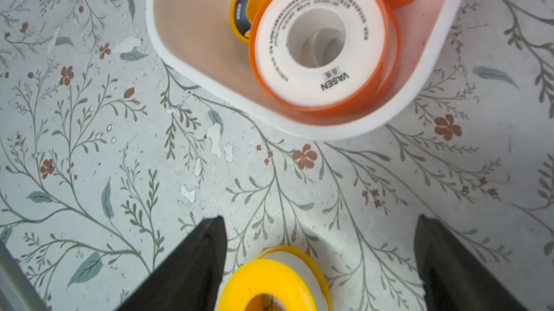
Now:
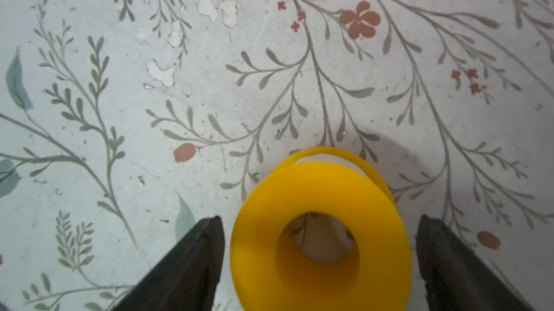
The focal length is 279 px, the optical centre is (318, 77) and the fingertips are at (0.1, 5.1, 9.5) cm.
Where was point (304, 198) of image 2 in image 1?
[258, 284]
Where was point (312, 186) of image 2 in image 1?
[261, 277]
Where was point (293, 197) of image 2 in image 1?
[252, 283]
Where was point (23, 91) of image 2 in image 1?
[110, 205]
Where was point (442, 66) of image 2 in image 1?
[356, 188]
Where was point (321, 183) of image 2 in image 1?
[265, 275]
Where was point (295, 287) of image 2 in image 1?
out of view
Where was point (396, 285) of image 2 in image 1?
out of view
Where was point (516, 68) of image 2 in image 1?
[403, 189]
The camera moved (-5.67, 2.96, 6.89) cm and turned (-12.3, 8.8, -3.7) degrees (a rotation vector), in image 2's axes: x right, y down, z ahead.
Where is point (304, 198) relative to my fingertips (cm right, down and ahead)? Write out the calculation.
Match in image 1: (258, 284)
Lens distortion: small
Corrected for the turn = (258, 284) rotated by (12.3, -8.8, 3.7) degrees = (211, 205)
Parallax in x = 211 − 304 = -93 px
Pixels from centre = 211 − 318 = -107 px
Depth = (focal length × move right − pixels from centre × move ahead) / parallax = (279 × (-5.67) − (-107) × 6.89) / (-93) = (-1581.93 − (-737.23)) / (-93) = -844.7 / (-93) = 9.1 cm
Right of the camera ≈ -0.5 cm
Down from the camera ≈ 3.7 cm
Offset = (right, down, depth) − fingertips = (-0.5, 3.7, 9.1) − (0.1, 5.1, 9.5) = (-0.6, -1.4, -0.4) cm
Is that point where the fingertips would close? maybe
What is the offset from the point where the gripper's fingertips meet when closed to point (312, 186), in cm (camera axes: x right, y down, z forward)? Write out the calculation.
Match in image 1: (261, 277)
Lens distortion: small
Corrected for the turn = (261, 277) rotated by (12.3, -8.8, 3.7) degrees = (214, 199)
Parallax in x = 214 − 312 = -98 px
Pixels from centre = 214 − 318 = -104 px
Depth = (focal length × move right − pixels from centre × move ahead) / parallax = (279 × (-5.67) − (-104) × 6.89) / (-98) = (-1581.93 − (-716.56)) / (-98) = -865.37 / (-98) = 8.8 cm
Right of the camera ≈ -0.2 cm
Down from the camera ≈ 3.2 cm
Offset = (right, down, depth) − fingertips = (-0.2, 3.2, 8.8) − (0.1, 5.1, 9.5) = (-0.3, -1.9, -0.7) cm
Is that point where the fingertips would close? no
